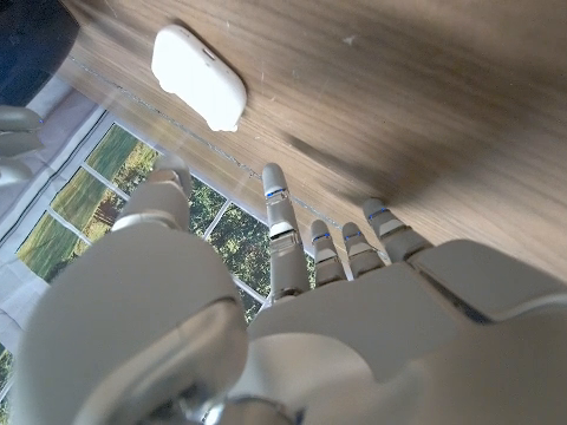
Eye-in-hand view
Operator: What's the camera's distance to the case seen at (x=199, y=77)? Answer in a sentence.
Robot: The depth of the case seen at (x=199, y=77) is 6.3 inches.
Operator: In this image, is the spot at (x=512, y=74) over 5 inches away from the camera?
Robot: no
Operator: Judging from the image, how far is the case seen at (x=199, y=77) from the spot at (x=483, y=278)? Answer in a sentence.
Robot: The real-world distance between the case seen at (x=199, y=77) and the spot at (x=483, y=278) is approximately 6.5 inches.
